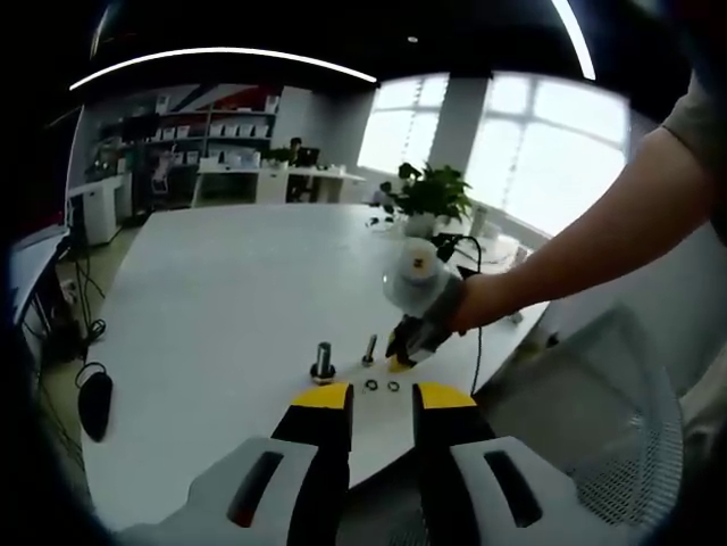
How far does pixel <235, 243> lie from the point of view of this shot?
[A] 1103mm
[B] 641mm
[C] 1897mm
B
Estimate the distance from the camera to pixel <178, 233>.
[A] 213mm
[B] 362mm
[C] 1048mm
[D] 616mm
D
i need the depth for pixel <203, 354>
[A] 488mm
[B] 170mm
[C] 288mm
[D] 825mm
C
What's the depth to pixel <418, 145>?
[A] 8816mm
[B] 5483mm
[C] 3411mm
C
Distance from camera: which is greater, pixel <283, 105> or pixel <203, 358>?
[A] pixel <203, 358>
[B] pixel <283, 105>
B
How far away from the viewer does pixel <373, 107> sit?
[A] 7528mm
[B] 13971mm
[C] 4057mm
[D] 2186mm
C
